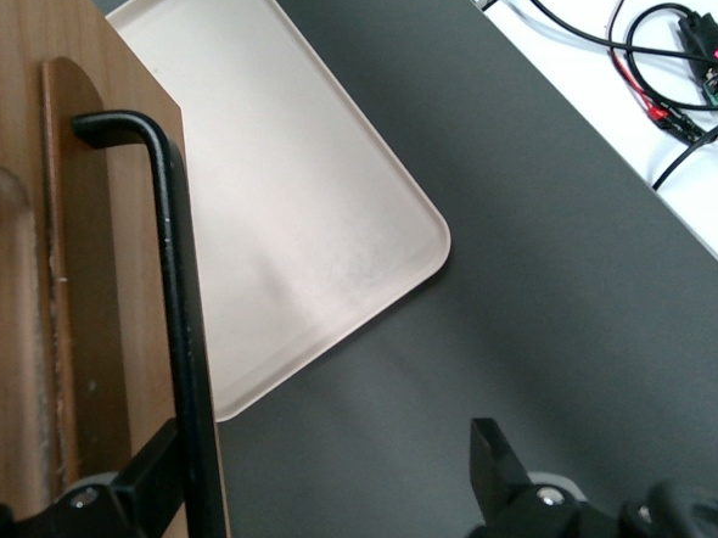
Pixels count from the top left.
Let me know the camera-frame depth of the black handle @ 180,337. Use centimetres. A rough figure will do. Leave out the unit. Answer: 13
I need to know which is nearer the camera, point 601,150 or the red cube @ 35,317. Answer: not visible
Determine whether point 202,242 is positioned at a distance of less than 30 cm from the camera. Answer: no
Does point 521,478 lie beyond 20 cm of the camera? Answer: no
